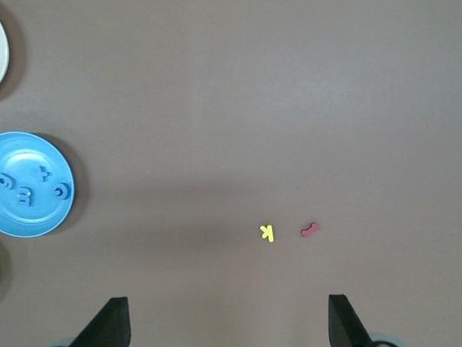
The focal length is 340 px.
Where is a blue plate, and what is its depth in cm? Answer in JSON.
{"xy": [20, 177], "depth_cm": 63.5}
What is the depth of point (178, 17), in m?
0.600
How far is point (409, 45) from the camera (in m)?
0.603
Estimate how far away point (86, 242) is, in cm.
66.1
